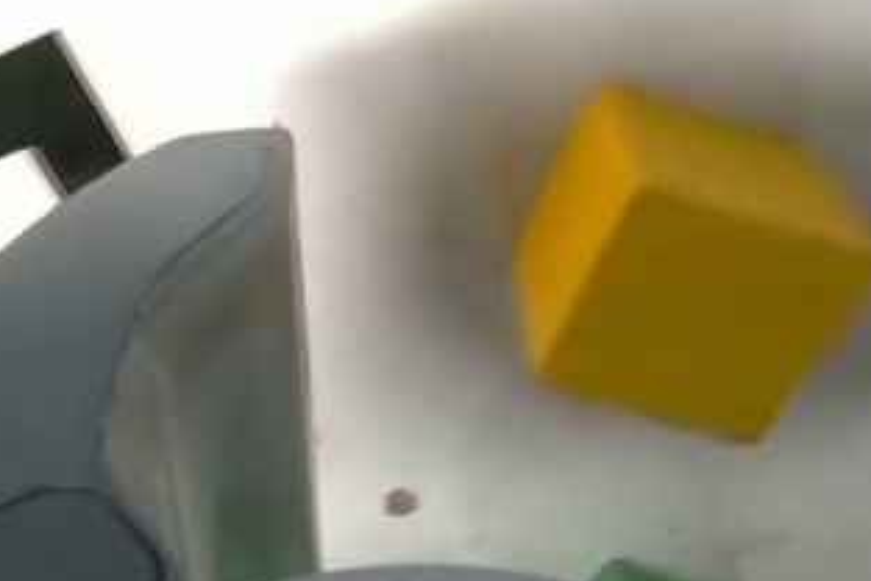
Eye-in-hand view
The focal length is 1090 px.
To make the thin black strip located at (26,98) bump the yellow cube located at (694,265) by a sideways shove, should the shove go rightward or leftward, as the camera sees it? rightward
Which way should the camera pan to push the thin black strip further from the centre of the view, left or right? right
